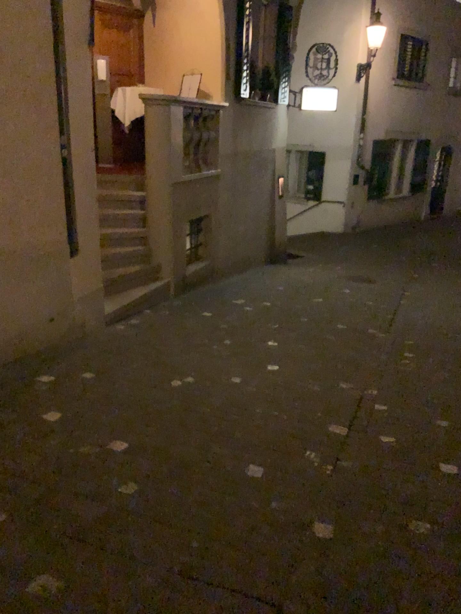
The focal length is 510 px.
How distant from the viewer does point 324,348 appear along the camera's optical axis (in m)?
4.85

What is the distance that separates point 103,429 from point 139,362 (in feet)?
3.71

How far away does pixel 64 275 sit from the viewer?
415cm

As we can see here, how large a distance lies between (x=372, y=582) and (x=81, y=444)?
5.13 feet

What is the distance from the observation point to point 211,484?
8.15 ft

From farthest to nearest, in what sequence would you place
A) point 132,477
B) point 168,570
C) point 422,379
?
1. point 422,379
2. point 132,477
3. point 168,570

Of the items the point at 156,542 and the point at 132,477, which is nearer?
the point at 156,542

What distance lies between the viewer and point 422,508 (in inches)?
95.5

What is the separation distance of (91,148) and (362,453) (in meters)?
3.17

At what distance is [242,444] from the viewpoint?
2924mm

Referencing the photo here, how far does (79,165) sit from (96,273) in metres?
0.97

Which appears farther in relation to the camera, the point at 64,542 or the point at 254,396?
the point at 254,396

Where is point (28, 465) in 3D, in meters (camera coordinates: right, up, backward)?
(-0.97, -0.80, -2.46)

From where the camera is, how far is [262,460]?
276 centimetres

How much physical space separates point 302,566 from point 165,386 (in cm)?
182

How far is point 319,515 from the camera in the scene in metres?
2.33

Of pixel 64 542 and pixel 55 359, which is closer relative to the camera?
pixel 64 542

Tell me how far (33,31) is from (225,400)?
2.82 metres

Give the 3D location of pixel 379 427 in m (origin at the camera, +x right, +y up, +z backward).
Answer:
(0.97, -0.82, -3.30)

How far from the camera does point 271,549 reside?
209 centimetres

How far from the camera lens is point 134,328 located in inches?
189

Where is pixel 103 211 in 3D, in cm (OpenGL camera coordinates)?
(-116, 82, -470)

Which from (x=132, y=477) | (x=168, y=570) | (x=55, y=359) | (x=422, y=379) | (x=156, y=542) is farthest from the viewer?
(x=422, y=379)
